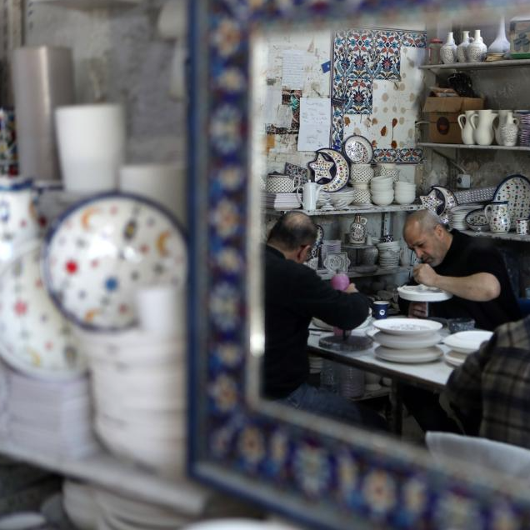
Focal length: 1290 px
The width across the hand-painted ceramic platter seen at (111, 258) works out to 26 centimeters.
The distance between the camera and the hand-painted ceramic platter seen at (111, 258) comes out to 232 centimeters.
